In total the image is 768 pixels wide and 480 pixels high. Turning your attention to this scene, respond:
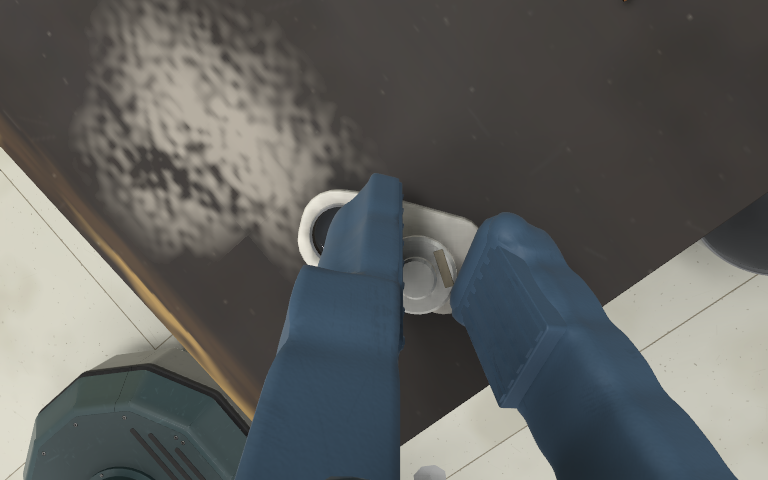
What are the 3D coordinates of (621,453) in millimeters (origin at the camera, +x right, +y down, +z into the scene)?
(42, 38, 87)

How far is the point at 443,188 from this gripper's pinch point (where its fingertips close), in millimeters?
30

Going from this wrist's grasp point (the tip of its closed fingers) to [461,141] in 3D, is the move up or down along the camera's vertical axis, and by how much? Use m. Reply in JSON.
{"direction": "up", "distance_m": 0.029}

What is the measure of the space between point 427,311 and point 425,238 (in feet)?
0.076

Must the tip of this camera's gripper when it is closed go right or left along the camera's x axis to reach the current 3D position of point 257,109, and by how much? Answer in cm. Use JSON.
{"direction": "left", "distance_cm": 4.8}

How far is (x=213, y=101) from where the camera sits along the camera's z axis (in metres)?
0.177

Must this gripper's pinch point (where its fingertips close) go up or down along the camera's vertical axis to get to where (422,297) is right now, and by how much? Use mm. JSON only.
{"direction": "down", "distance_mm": 22}

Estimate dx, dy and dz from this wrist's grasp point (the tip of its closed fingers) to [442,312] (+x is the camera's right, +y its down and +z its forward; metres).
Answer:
(0.018, 0.030, 0.021)

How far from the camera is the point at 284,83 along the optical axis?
17.2 cm

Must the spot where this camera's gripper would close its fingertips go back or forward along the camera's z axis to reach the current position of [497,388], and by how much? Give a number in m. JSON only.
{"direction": "back", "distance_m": 0.032}

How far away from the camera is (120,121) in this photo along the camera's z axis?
183 mm

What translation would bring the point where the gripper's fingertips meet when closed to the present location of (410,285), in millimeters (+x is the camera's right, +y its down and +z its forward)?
(6, 18, -2)

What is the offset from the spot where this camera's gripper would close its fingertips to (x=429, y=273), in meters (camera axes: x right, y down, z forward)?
(0.012, 0.015, -0.003)

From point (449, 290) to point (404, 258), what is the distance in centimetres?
1.7

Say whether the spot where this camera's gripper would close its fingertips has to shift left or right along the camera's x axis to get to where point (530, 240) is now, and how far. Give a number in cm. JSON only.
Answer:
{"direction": "right", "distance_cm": 3.6}

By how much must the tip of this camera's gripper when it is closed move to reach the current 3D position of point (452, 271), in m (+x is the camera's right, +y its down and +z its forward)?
(0.019, 0.014, 0.000)

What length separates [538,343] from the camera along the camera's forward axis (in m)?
0.107

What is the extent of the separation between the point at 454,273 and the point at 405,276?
0.015 meters

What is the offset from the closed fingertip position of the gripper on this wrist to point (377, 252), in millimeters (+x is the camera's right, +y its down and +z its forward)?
(-4, 7, -45)

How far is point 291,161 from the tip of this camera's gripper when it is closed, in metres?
0.050
